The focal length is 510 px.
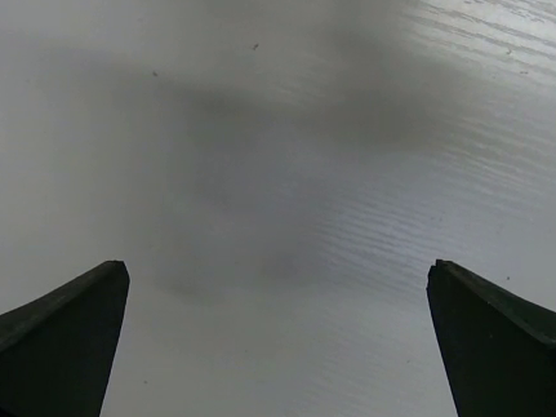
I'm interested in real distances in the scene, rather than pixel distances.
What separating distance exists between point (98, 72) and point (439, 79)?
128 millimetres

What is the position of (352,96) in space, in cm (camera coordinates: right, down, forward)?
(2.7, -4.1, 18.4)

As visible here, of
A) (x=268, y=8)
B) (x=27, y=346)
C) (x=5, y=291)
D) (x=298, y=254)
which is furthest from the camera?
(x=5, y=291)

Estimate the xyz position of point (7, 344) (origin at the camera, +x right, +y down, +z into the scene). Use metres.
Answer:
(-0.047, 0.023, 0.088)

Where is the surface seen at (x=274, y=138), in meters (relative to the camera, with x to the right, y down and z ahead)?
(-0.001, -0.027, 0.195)

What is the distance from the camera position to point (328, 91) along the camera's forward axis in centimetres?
18.5

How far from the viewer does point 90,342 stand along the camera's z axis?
0.123 meters

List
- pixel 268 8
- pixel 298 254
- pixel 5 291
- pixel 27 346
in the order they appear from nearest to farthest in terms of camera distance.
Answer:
pixel 27 346
pixel 268 8
pixel 298 254
pixel 5 291

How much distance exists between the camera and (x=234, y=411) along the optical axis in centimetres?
25.3

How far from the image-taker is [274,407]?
0.247m

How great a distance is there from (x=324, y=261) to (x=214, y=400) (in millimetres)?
97

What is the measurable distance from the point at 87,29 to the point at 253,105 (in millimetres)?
69

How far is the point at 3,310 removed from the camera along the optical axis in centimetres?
25.3

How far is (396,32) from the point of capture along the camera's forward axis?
173 millimetres

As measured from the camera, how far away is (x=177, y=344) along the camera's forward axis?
0.794 ft

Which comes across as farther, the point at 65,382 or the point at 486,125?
the point at 486,125

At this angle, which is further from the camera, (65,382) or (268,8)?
(268,8)

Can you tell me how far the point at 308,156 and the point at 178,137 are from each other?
0.172 ft

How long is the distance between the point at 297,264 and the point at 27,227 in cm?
12.4

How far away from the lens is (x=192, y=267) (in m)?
0.224

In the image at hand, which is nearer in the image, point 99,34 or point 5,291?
point 99,34

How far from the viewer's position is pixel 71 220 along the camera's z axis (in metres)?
0.225

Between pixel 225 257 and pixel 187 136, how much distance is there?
0.054 m
